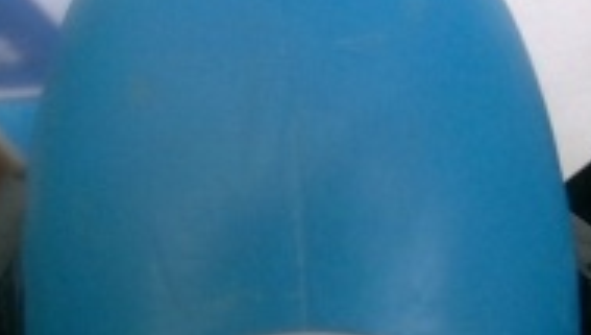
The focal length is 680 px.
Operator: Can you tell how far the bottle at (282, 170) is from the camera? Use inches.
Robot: 2.7 inches
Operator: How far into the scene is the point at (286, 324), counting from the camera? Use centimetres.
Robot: 6.5 centimetres
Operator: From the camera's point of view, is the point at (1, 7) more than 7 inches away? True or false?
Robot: true
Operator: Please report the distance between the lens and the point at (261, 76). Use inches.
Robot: 2.8 inches
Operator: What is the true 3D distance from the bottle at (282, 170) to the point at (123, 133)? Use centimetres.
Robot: 1.8 centimetres
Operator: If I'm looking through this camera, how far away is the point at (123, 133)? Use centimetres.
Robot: 7.1 centimetres
